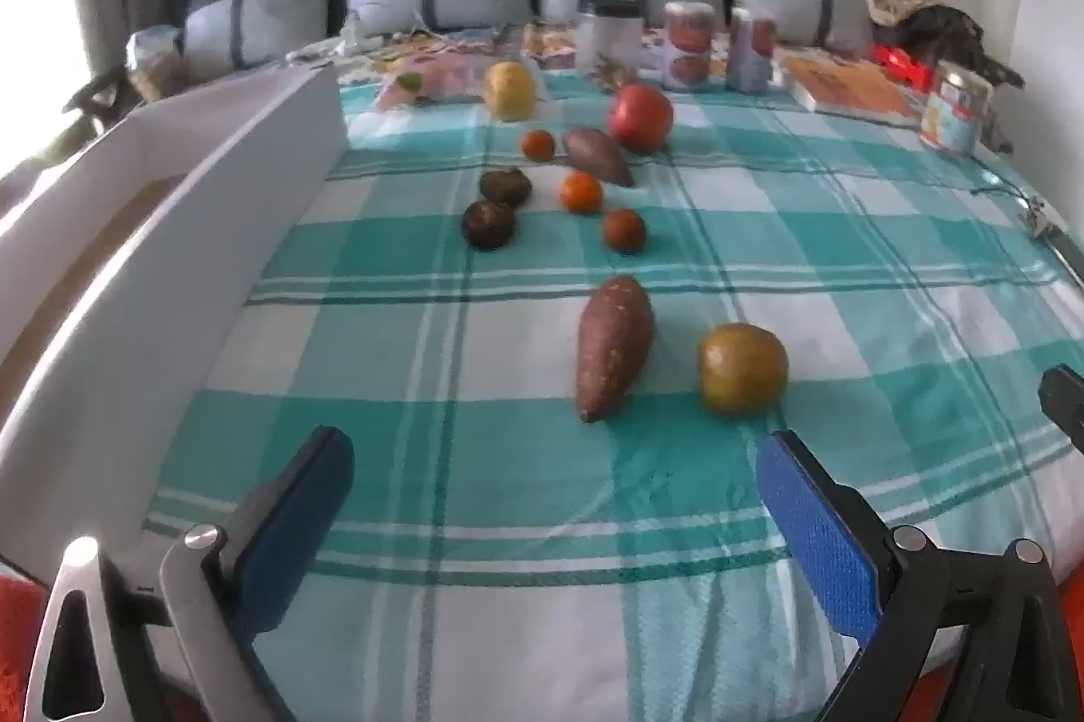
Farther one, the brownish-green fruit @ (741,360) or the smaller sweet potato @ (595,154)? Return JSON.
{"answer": "smaller sweet potato"}

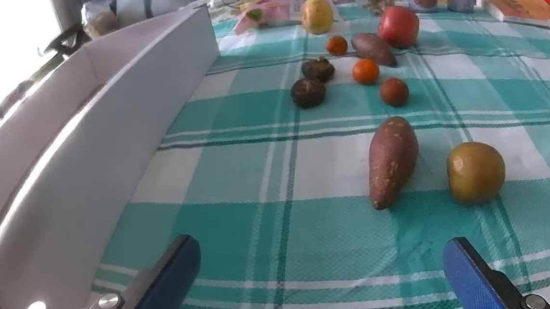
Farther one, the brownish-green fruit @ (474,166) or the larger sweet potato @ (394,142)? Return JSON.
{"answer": "larger sweet potato"}

